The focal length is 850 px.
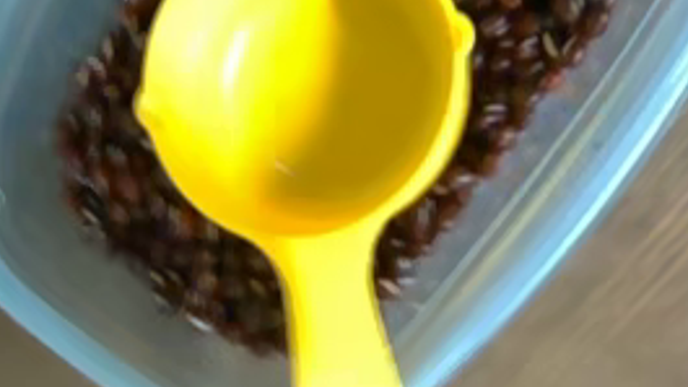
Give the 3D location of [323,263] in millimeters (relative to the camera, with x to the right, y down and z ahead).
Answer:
(-4, 13, 161)

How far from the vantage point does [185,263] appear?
19.1 centimetres

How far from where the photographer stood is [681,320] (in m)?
0.23

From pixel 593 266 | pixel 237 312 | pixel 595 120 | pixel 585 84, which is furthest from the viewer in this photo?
pixel 593 266

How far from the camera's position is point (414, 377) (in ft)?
0.54

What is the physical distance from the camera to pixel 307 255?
0.529 ft

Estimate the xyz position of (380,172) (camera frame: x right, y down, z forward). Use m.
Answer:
(0.007, -0.004, 0.167)

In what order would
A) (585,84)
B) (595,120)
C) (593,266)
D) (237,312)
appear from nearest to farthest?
(595,120), (585,84), (237,312), (593,266)

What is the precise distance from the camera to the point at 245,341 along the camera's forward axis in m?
0.19

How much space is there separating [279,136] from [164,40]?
0.101ft

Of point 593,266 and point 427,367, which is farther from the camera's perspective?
point 593,266

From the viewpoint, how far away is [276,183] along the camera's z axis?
172 millimetres

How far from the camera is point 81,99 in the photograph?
190 millimetres

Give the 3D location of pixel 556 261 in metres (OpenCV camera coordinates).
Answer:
(0.038, 0.012, 0.157)

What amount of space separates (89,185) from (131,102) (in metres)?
0.02

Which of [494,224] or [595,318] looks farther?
[595,318]

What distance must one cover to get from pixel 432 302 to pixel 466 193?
3.1cm

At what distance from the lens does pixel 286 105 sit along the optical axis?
0.18 meters

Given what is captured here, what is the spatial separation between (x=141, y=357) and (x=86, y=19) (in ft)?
0.25

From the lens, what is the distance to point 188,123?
0.17 meters

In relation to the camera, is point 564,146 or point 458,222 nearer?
point 564,146

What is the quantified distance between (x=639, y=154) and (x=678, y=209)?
7.7 cm

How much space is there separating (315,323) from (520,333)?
0.09 meters
